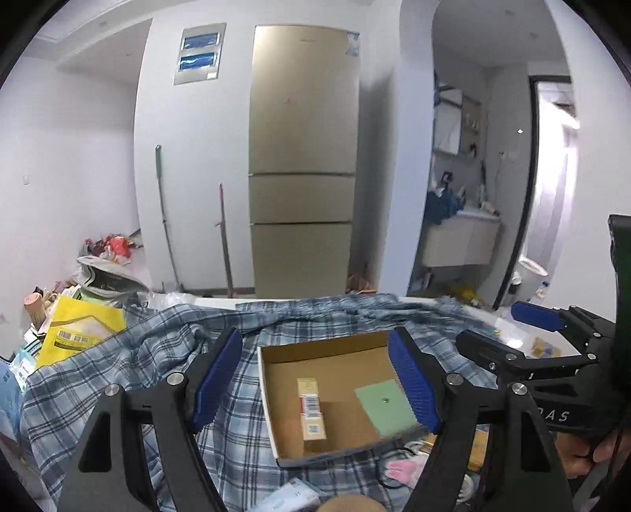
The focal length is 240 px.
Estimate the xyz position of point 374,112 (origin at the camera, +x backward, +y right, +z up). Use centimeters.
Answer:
(-135.5, 39.7, 103.0)

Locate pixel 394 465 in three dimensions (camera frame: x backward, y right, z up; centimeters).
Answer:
(-19.6, 9.1, -22.8)

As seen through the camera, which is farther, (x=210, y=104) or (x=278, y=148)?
(x=210, y=104)

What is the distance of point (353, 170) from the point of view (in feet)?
3.696

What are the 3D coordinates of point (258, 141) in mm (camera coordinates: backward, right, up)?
(-988, -260, 569)

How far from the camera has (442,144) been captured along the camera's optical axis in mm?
1560

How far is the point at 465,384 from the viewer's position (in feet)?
0.231

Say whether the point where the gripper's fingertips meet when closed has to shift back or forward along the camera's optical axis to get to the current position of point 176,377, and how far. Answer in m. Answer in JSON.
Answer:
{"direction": "back", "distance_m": 0.056}

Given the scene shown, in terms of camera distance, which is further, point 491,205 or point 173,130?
point 491,205

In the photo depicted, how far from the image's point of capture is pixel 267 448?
0.761 ft

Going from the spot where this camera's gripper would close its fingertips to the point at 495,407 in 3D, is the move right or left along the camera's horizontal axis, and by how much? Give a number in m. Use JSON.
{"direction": "right", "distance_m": 0.066}

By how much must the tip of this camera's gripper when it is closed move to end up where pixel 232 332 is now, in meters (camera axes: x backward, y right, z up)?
(0.019, -0.041, 0.002)

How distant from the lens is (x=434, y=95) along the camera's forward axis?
106.5 centimetres

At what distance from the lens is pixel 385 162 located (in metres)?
1.313

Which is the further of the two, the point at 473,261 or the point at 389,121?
the point at 473,261

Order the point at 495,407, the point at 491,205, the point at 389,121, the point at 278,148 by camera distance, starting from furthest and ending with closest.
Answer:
the point at 491,205
the point at 389,121
the point at 278,148
the point at 495,407

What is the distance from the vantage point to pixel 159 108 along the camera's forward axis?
1.144 meters

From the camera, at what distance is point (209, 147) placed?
53.47 inches

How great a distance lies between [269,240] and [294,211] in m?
0.192

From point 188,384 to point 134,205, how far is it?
3565 millimetres

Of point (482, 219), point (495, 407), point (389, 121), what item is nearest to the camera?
point (495, 407)

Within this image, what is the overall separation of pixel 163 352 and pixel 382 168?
4.698ft

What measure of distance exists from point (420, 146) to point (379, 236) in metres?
0.618

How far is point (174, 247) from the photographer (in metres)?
1.590

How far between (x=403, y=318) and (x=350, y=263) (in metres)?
1.289

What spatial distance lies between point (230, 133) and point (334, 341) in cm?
150.4

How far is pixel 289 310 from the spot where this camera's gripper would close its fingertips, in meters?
0.363
